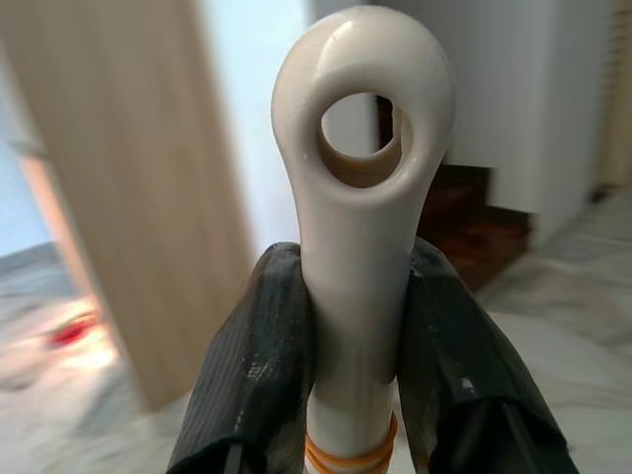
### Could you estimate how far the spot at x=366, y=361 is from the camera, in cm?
7.7 cm, roughly.

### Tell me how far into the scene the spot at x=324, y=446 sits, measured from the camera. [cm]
Roughly 9.2 cm from the viewpoint.

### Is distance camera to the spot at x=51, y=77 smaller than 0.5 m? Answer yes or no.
No

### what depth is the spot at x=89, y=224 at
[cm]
Its depth is about 94.5 cm.

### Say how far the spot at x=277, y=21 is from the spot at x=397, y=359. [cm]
~87.5 cm

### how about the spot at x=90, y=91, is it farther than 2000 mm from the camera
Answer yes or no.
No

